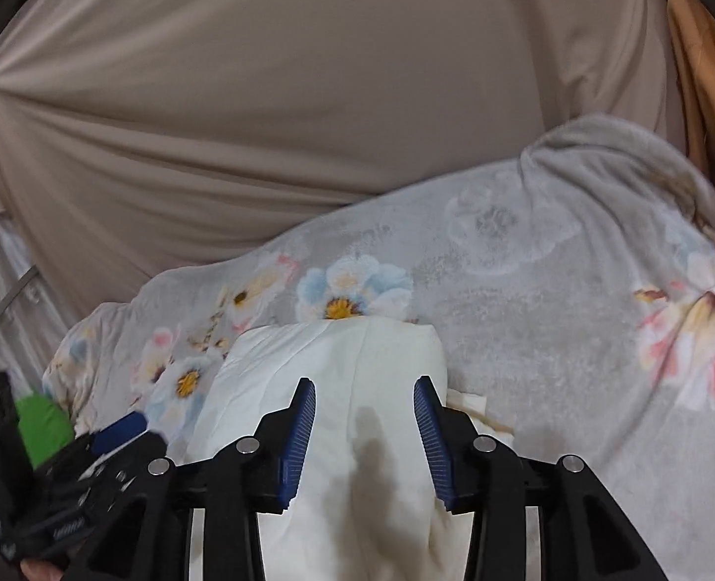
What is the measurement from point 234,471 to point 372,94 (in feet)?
1.579

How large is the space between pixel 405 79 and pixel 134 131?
485mm

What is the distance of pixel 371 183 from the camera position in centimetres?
52.8

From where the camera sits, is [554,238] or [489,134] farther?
[489,134]

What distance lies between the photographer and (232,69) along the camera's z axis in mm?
343

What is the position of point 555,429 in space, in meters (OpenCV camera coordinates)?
(0.175, 0.119, 0.207)

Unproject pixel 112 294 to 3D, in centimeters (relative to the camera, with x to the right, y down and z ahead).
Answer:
(-79.3, -0.4, 75.5)

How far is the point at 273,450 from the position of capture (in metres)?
0.076

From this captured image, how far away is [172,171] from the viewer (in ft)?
1.559

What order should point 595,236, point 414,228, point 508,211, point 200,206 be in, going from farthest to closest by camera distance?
point 200,206 > point 414,228 > point 508,211 > point 595,236

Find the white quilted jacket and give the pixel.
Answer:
(351, 355)

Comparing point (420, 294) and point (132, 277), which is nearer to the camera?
point (420, 294)

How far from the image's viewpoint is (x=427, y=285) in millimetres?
388

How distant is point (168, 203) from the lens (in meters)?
0.532

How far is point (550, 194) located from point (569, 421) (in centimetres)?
31.1

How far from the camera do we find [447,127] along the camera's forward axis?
17.20 inches

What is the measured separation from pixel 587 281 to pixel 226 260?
698mm

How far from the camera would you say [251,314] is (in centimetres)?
49.6
